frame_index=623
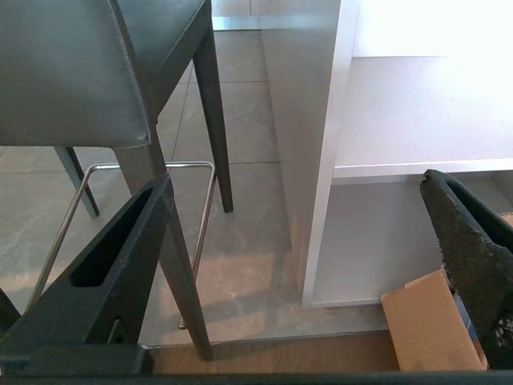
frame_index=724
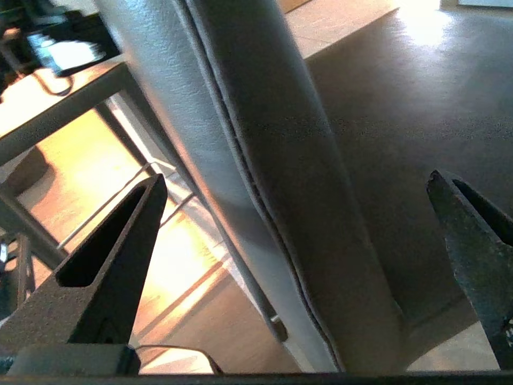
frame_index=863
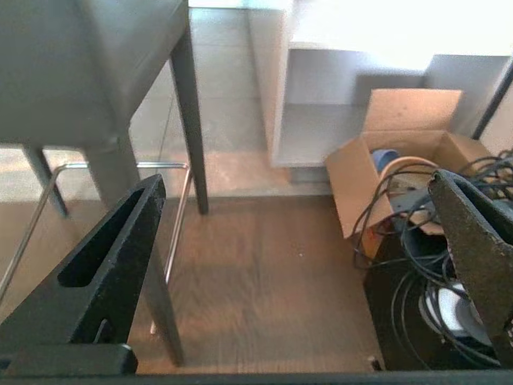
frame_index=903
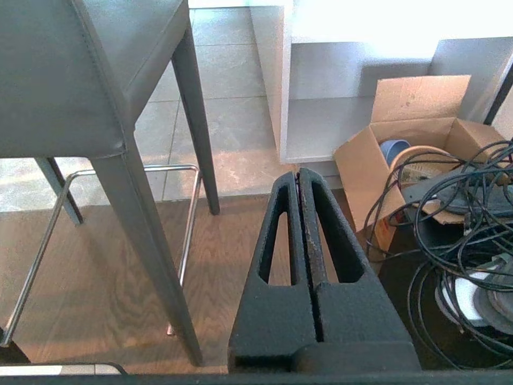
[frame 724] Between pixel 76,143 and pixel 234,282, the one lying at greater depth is pixel 76,143.
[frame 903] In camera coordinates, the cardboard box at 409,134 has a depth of 90.4 cm.
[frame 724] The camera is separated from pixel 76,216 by 150.8 cm.
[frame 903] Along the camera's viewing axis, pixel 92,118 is 31.1 cm out.
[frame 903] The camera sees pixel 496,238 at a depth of 49.0 cm.
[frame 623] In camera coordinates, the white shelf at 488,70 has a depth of 58.9 cm.
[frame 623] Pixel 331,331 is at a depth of 71.5 cm.
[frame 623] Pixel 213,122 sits 76.6 cm from the camera.
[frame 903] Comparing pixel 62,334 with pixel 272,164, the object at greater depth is pixel 272,164.
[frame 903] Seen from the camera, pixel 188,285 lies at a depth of 81.9 cm.
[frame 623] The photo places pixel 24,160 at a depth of 117.5 cm.
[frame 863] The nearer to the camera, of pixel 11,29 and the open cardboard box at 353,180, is pixel 11,29.
